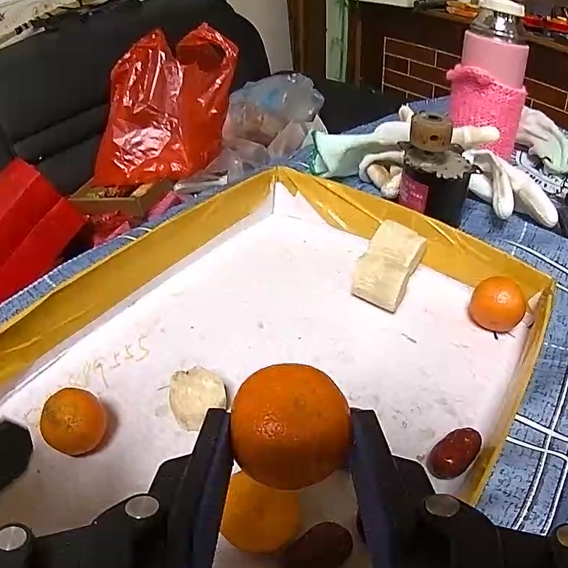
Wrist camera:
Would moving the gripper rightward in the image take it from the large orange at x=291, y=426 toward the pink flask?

yes

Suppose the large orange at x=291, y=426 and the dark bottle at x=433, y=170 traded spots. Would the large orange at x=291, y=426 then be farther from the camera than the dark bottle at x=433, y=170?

yes

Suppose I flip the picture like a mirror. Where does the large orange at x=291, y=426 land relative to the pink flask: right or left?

right

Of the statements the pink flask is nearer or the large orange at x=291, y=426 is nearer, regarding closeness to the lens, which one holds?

the large orange is nearer

